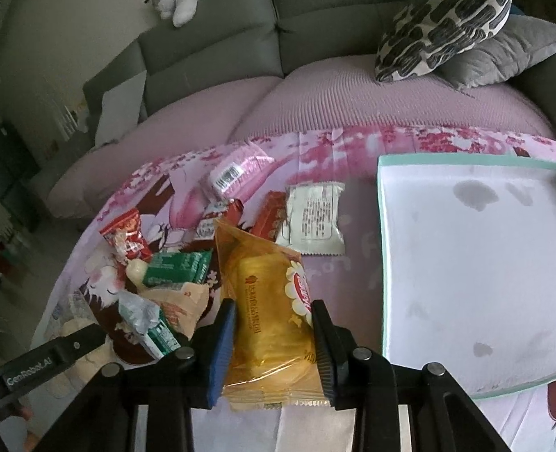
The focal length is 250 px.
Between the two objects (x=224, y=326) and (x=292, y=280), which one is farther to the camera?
(x=292, y=280)

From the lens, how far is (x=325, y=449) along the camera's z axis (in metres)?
0.118

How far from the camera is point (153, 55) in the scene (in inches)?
39.53

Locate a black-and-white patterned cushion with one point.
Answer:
(446, 24)

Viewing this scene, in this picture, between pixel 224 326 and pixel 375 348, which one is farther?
pixel 375 348

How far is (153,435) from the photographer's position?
3.7cm

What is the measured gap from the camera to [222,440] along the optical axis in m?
0.138

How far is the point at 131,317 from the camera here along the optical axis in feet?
0.576

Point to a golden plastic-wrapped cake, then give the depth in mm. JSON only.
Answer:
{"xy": [265, 311], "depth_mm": 108}

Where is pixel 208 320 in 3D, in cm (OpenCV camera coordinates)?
(-6.6, 8.9, 22.1)

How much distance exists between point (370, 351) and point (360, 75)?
1.920ft

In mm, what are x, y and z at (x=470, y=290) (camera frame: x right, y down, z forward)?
(156, 49, 154)

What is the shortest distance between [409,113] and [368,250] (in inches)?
11.29

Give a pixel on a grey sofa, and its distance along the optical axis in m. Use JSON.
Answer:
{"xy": [306, 33], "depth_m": 0.730}

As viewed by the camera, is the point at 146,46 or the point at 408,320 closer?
the point at 408,320

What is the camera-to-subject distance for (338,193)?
0.255 m

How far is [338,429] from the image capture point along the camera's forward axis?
0.127m

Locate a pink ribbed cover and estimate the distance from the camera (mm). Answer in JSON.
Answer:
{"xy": [306, 98], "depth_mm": 491}

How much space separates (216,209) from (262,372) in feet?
0.719

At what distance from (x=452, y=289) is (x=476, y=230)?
0.072 m

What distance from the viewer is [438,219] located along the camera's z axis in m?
0.208
